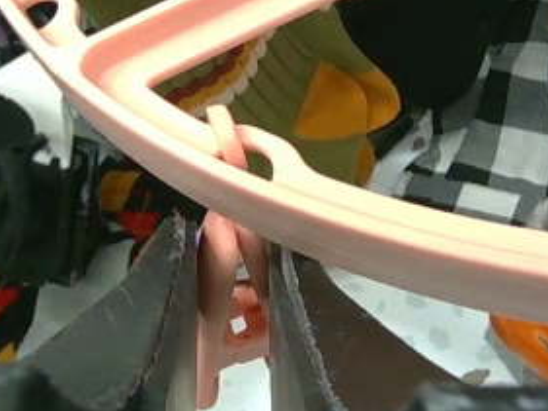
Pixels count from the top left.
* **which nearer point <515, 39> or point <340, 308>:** Point <340, 308>.
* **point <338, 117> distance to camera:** 0.415 m.
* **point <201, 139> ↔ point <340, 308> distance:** 0.039 m.
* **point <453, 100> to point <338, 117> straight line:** 0.129 m.
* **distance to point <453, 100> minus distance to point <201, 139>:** 0.387 m.
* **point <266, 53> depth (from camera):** 0.365 m.
